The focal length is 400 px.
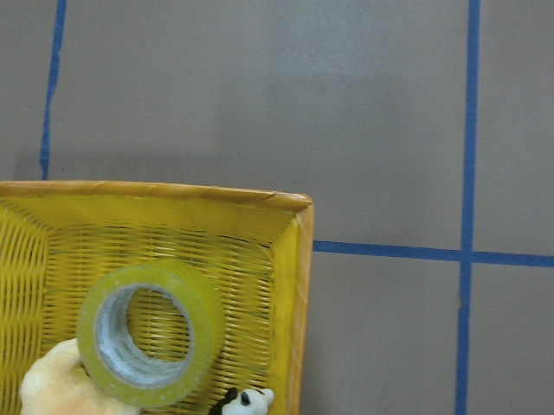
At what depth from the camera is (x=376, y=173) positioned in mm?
369

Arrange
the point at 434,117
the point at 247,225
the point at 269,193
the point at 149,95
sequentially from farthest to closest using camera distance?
the point at 149,95, the point at 434,117, the point at 247,225, the point at 269,193

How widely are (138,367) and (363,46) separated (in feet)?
1.157

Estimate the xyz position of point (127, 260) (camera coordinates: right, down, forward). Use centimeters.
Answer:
(-14.0, 5.1, 37.3)

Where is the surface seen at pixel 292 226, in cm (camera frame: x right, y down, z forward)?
(1.1, 1.6, 31.5)

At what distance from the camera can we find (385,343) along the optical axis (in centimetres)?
35.7

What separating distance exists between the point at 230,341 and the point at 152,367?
70 millimetres

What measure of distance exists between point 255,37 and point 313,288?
246mm

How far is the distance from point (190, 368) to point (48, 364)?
0.417ft

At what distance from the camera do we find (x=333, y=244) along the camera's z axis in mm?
367

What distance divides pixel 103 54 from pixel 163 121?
0.094 m

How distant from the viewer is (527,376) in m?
0.345

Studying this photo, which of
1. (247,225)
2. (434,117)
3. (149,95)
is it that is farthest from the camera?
(149,95)

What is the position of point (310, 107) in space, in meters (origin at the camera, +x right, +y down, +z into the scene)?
(0.030, -0.093, 0.378)

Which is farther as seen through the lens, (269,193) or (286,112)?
(286,112)

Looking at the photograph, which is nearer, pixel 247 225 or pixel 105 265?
pixel 247 225

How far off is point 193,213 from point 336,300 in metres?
0.149

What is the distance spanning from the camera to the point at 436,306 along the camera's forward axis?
0.356 m

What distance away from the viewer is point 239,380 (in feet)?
1.171

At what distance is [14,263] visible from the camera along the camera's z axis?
352mm

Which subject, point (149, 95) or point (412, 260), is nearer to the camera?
point (412, 260)

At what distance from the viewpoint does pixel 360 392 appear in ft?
1.166

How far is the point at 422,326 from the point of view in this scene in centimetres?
35.5
